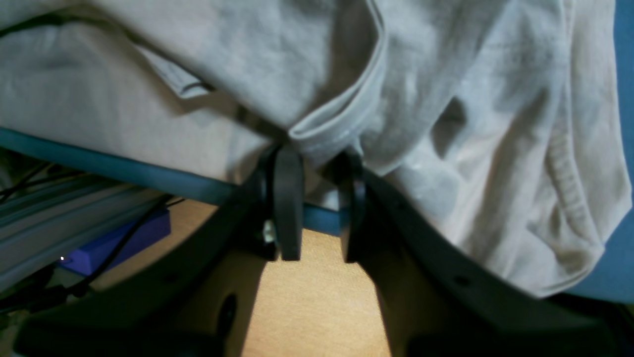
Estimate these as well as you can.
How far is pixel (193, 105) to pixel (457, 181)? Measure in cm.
approx. 13.7 cm
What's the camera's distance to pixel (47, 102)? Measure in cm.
approx. 16.7 cm
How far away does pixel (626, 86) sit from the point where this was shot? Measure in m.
approx. 0.107 m
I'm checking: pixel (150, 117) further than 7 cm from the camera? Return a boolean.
true
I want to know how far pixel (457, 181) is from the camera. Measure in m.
approx. 0.112 m
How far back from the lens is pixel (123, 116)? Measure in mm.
approx. 158 mm
